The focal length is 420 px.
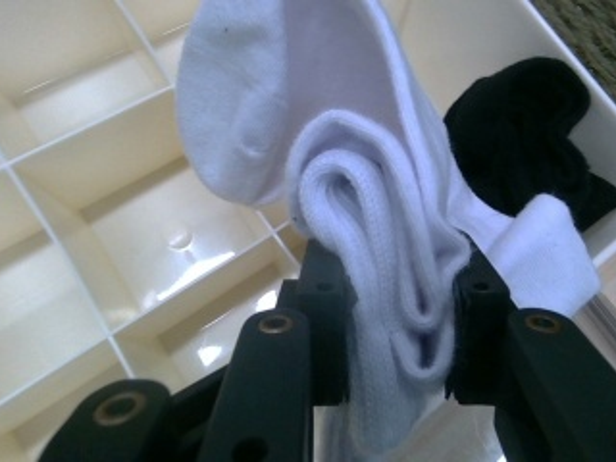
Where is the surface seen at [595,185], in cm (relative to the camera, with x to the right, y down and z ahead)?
(10.2, -1.6, 13.8)

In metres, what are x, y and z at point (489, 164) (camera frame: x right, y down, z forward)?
(0.065, -0.024, 0.145)

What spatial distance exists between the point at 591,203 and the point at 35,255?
21.3 cm

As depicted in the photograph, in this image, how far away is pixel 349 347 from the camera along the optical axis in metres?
0.084

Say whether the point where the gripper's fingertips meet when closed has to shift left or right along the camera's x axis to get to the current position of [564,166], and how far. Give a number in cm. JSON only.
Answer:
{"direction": "right", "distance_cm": 6.4}

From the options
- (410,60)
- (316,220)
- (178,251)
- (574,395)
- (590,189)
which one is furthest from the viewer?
(410,60)

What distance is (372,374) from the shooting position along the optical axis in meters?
0.081

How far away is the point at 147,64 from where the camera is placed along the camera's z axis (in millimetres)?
200

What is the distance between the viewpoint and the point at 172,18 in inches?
8.03

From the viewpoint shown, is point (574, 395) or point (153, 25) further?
point (153, 25)

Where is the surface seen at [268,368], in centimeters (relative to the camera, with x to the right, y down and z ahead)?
(-0.6, 2.0, 6.1)

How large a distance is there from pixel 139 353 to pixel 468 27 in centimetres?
17.5

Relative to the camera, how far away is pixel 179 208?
0.188m

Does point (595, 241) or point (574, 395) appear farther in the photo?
point (595, 241)

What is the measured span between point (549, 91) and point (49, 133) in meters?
0.204

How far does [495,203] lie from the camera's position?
137 millimetres

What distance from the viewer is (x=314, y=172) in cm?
8.9

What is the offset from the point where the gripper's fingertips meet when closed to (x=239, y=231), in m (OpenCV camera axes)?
(-0.050, -0.007, 0.076)

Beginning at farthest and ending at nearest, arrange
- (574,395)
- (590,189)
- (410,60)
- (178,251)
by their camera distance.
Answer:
(410,60) > (178,251) > (590,189) > (574,395)

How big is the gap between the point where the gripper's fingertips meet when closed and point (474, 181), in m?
0.057

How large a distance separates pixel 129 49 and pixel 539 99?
0.181 m

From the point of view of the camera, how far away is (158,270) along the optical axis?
18.1 cm

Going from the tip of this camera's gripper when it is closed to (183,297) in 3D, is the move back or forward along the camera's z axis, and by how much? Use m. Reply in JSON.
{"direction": "forward", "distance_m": 0.032}

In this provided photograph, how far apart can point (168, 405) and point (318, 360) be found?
0.028m

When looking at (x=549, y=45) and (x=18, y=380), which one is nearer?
(x=549, y=45)

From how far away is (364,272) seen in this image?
0.086 metres
